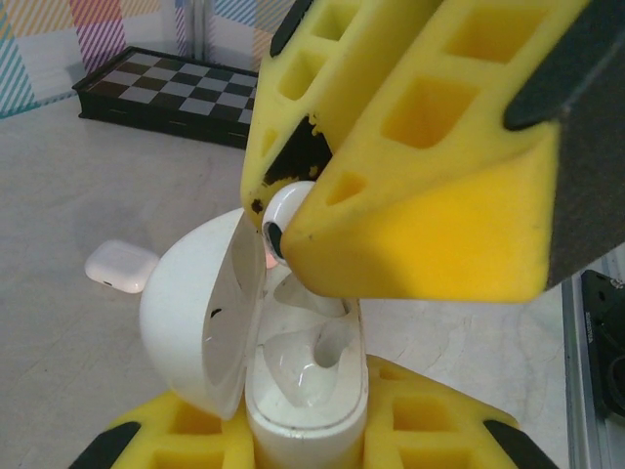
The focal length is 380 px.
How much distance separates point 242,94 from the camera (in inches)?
22.51

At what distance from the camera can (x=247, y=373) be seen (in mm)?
63

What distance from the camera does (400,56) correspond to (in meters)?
0.071

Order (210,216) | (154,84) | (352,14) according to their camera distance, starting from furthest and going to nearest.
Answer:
1. (154,84)
2. (210,216)
3. (352,14)

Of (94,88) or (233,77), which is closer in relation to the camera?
(94,88)

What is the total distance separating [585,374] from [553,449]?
99 mm

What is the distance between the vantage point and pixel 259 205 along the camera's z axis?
0.071 m

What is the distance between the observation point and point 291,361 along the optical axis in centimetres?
6.4

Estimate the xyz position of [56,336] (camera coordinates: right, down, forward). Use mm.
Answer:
(-194, 78, 293)

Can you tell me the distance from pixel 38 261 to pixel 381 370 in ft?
1.200

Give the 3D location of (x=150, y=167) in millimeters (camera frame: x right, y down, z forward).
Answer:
(-192, -84, 469)

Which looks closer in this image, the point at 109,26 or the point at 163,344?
the point at 163,344

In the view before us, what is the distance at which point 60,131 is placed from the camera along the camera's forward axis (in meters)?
0.490

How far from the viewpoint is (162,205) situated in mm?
423

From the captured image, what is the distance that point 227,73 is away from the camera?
61.7 centimetres

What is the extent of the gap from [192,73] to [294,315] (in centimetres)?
60.9

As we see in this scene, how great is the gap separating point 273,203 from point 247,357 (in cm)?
2.7

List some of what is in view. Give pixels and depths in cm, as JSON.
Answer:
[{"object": "upright white charging case", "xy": [305, 410], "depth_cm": 5.6}, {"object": "open charging case", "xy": [305, 391], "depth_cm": 5.9}]
